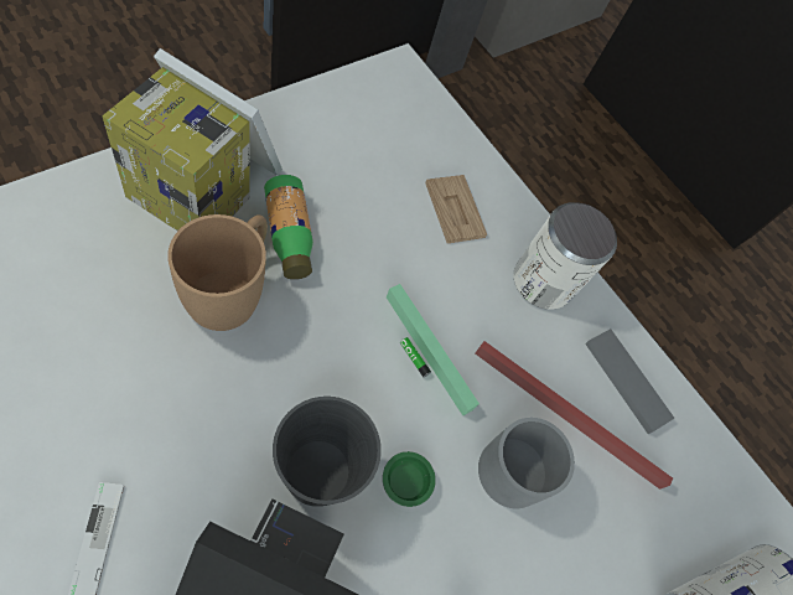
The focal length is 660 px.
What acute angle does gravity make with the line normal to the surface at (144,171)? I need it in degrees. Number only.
90
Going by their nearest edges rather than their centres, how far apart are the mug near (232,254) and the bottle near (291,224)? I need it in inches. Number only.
0.4
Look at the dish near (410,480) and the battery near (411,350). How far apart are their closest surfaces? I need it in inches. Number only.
3.2
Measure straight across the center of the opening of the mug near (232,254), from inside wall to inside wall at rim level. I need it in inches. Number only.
3.1
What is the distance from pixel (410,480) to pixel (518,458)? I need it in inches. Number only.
4.4
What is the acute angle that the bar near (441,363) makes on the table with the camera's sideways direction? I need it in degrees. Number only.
58
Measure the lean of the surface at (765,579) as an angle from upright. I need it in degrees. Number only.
67
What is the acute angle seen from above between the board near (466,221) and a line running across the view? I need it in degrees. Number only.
74
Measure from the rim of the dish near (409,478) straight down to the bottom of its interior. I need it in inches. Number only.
0.5
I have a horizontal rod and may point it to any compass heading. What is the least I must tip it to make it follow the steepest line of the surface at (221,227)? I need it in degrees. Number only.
89
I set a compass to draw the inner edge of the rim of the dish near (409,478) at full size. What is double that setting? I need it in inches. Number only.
1.6
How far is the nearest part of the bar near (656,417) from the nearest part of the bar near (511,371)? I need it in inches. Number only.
1.4
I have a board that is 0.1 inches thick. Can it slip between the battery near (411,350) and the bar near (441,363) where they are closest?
yes
